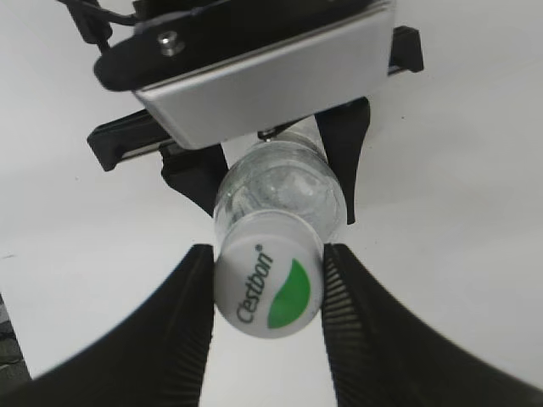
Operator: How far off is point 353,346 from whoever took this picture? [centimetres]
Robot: 8.7 centimetres
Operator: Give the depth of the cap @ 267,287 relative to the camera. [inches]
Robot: 4.6 inches
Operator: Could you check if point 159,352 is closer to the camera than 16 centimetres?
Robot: yes
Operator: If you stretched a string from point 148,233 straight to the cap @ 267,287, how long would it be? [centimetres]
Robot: 21.3 centimetres
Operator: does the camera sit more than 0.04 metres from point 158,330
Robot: yes
